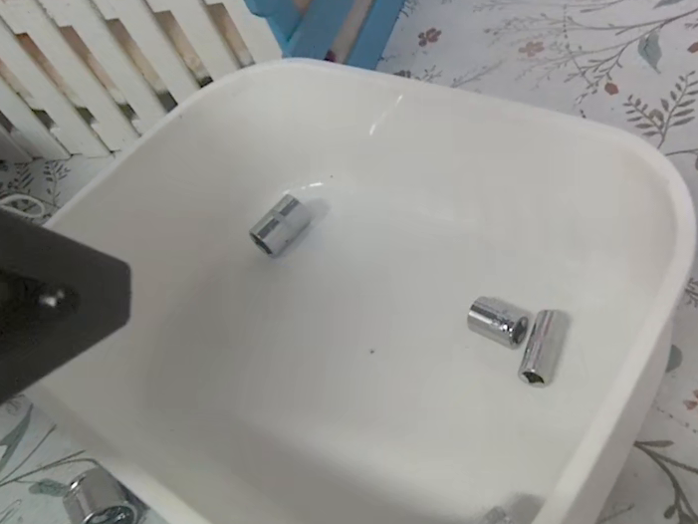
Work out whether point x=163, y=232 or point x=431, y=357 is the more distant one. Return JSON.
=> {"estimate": "point x=163, y=232"}
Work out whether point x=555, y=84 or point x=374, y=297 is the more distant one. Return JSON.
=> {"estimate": "point x=555, y=84"}
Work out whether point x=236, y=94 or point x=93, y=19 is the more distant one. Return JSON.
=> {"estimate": "point x=93, y=19"}
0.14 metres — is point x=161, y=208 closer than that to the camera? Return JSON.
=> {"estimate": false}
